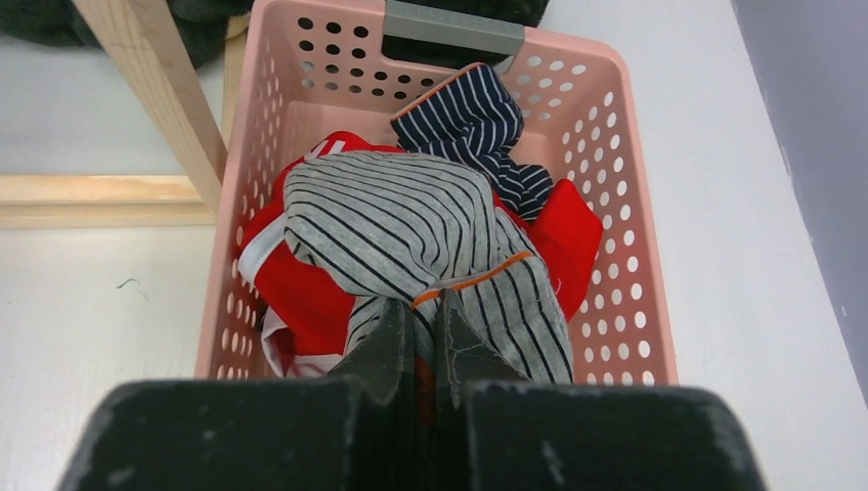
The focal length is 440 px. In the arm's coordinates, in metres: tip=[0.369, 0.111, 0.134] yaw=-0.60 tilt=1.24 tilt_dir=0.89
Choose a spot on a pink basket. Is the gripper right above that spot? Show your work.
Pink basket: at (323, 86)
Where the gripper would land: (382, 343)
Gap right in the image ≈ -0.047 m
Gap up in the image ≈ 0.154 m
Image right, in the arm's axes = (cos(yaw), sin(yaw)) = (cos(-0.60), sin(-0.60)) = (0.825, -0.565)
Image up, in the arm's axes = (-sin(yaw), cos(yaw)) = (0.565, 0.825)
Move = gap right × image right + gap up × image up = -0.047 × (0.825, -0.565) + 0.154 × (0.565, 0.825) = (0.048, 0.154) m
Target = tip + move = (0.369, 0.111) + (0.048, 0.154) = (0.417, 0.265) m
Length of the move = √(0.048² + 0.154²) = 0.161 m
Lined up (within 0.02 m)? 0.161 ≥ 0.02, so no
